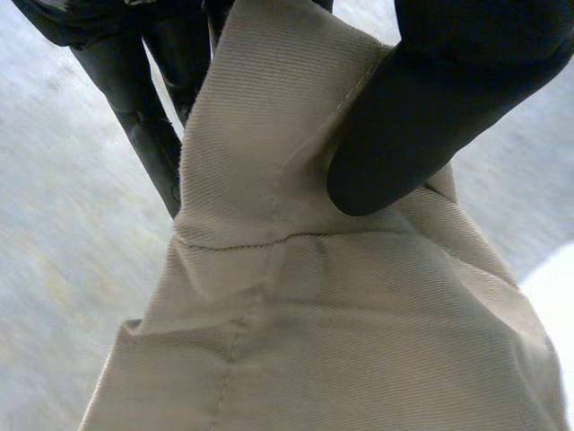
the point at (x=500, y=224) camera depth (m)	0.777
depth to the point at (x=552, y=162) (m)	0.874
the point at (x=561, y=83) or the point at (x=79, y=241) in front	point at (x=79, y=241)
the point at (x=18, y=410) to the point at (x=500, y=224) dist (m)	0.926
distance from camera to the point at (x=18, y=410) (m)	0.475
